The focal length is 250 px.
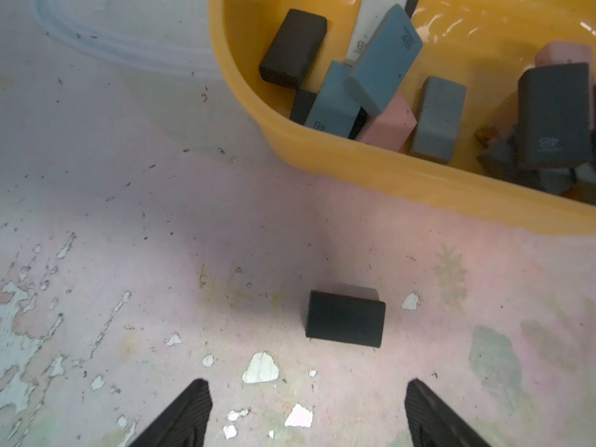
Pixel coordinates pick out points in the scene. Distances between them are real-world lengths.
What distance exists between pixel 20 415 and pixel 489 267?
0.952 ft

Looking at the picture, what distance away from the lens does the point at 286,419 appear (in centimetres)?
14.4

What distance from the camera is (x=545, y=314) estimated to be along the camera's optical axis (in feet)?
0.493

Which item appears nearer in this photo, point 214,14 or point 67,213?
point 214,14

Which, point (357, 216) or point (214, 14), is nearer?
point (214, 14)

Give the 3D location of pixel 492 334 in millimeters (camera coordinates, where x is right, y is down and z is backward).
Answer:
(123, 66, -149)

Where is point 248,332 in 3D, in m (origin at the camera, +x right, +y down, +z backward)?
(-0.029, 0.061, -0.149)

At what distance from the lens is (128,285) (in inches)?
5.99

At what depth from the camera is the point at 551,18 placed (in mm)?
161

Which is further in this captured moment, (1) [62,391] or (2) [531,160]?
(1) [62,391]

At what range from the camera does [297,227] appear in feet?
0.508

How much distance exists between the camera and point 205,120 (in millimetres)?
161

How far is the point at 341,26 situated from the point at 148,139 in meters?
0.137

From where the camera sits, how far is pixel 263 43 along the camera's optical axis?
0.499 ft

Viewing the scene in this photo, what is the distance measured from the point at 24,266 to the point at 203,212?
0.349ft

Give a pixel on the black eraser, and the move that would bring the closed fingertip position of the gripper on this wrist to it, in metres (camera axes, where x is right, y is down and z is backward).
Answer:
(343, 325), offset (0.022, 0.001, -0.048)

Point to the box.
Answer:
(384, 170)

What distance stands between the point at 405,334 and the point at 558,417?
111 mm

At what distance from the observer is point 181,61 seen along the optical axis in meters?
0.165
